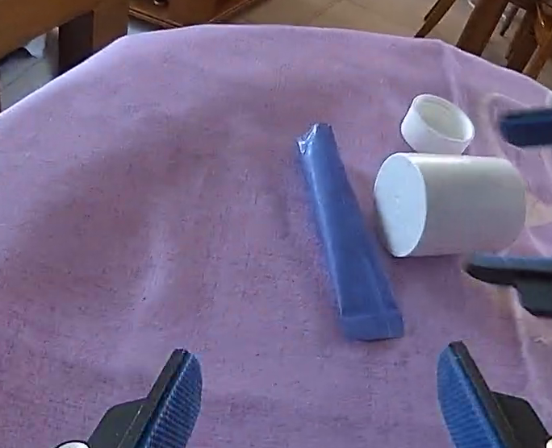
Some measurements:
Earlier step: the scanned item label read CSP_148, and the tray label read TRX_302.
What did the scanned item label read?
CSP_148
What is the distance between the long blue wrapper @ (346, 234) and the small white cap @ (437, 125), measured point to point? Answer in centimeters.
9.8 cm.
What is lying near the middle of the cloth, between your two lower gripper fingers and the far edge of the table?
a long, thin blue packet
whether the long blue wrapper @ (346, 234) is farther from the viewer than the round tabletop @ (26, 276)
Yes.
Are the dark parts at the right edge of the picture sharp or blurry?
blurry
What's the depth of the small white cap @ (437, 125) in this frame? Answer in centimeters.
24.1 cm.
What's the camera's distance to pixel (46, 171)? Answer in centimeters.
17.6 cm.
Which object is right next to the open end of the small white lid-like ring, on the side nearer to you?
A white cylindrical container lying on its side is next to it.
